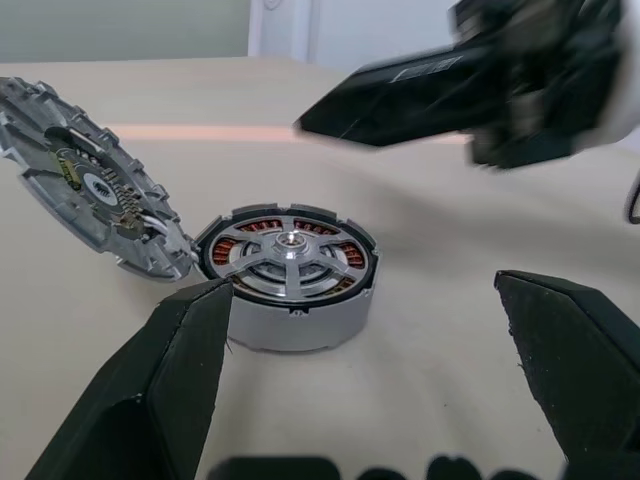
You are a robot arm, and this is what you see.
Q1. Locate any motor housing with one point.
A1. <291, 299>

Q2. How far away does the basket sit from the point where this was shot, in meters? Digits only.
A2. Not in view.

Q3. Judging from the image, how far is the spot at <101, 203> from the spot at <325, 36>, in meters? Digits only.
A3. 1.028

